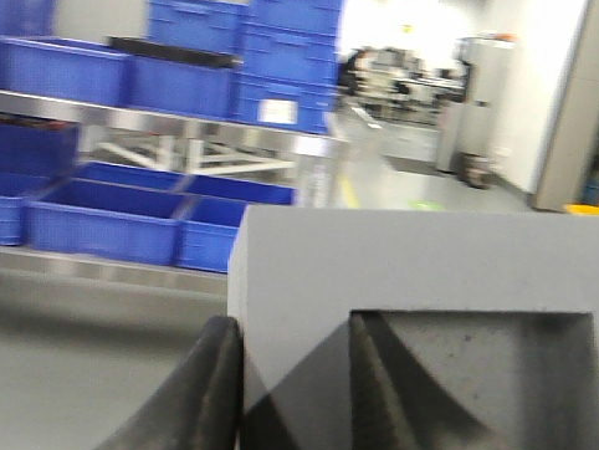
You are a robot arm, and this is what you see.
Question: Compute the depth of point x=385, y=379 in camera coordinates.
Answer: ~3.6 in

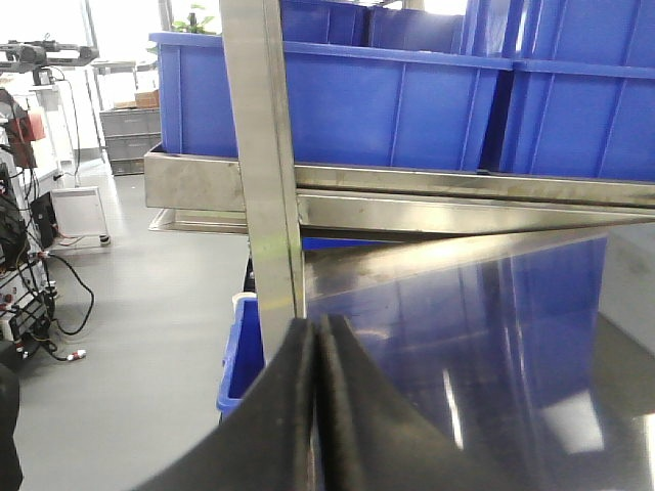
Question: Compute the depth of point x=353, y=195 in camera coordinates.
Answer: ~25.3 in

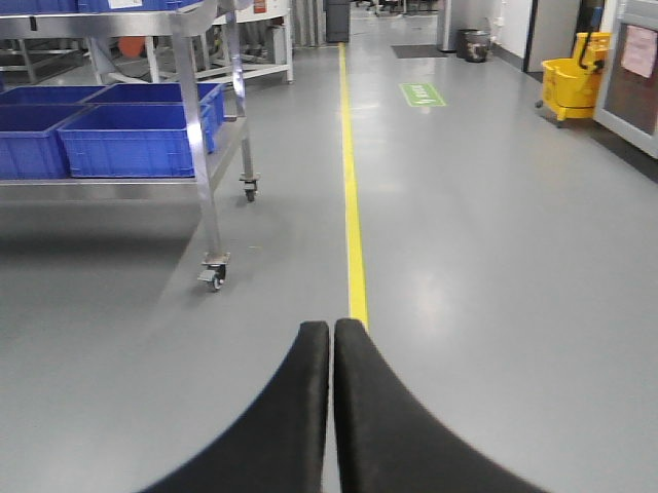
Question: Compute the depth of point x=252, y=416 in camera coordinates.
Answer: ~3.1 in

